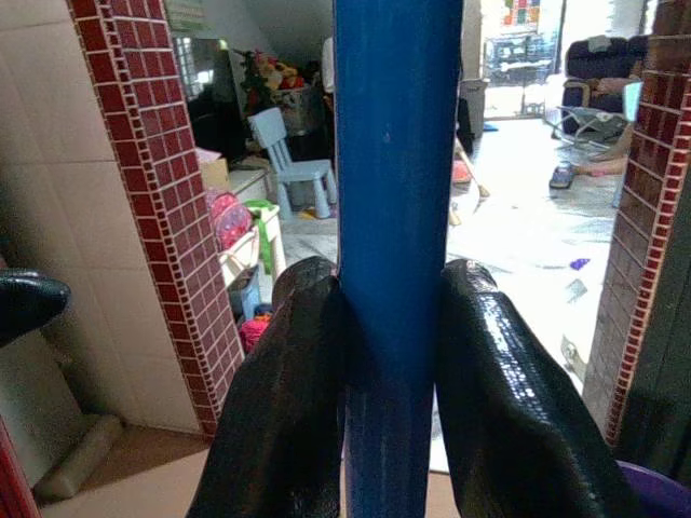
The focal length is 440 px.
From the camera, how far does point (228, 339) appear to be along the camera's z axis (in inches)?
44.03

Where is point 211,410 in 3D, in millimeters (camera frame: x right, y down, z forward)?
(-323, 380, 1072)

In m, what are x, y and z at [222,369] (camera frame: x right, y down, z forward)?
(-0.300, 0.286, 1.093)

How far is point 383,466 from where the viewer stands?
97 millimetres

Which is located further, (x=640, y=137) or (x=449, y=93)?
(x=640, y=137)

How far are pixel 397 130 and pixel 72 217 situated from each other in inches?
41.70

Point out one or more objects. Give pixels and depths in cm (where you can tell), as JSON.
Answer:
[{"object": "blue handle", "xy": [393, 217], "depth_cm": 7.5}, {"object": "pale blue chair", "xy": [270, 128]}]

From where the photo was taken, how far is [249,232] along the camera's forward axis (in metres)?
1.32

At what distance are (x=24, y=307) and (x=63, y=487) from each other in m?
1.05

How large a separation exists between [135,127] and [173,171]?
4.60 inches

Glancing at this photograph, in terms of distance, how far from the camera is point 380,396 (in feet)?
0.29

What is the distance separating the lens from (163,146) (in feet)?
2.85

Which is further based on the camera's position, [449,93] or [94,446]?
[94,446]

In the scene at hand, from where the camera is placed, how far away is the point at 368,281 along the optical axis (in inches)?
3.16

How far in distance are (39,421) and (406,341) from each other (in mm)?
1169

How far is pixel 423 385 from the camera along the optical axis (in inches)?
3.50

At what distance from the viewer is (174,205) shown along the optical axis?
2.969 ft

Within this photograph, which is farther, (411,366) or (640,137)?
(640,137)
